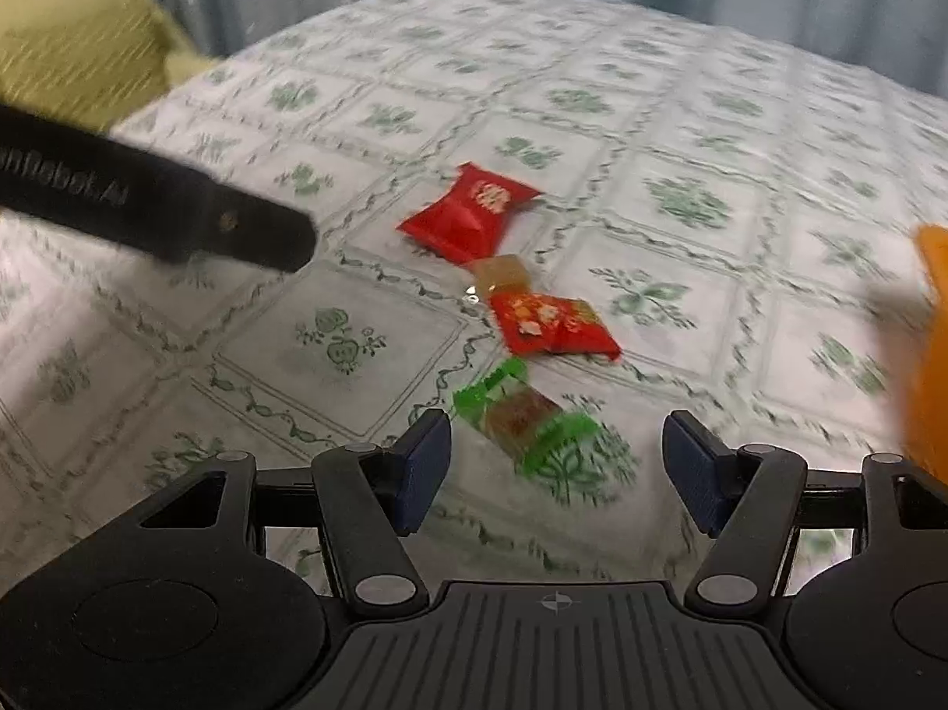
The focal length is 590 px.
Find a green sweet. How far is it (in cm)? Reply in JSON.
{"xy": [522, 417], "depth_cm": 18.9}
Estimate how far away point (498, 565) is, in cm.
16.1
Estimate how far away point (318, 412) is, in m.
0.197
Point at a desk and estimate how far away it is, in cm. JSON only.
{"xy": [713, 133], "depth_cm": 39.7}
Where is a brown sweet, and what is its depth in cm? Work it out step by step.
Position in the image: (502, 275)
Edge pixels: (474, 283), (527, 269)
Span in the image = sqrt((527 - 474)**2 + (283 - 269)**2) = 55 px
Actual span ~ 2.3 cm
Depth = focal length * actual span / span in the image = 590 * 2.3 / 55 = 24.7 cm
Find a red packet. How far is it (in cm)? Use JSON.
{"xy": [470, 211], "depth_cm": 27.0}
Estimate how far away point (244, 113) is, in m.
0.379
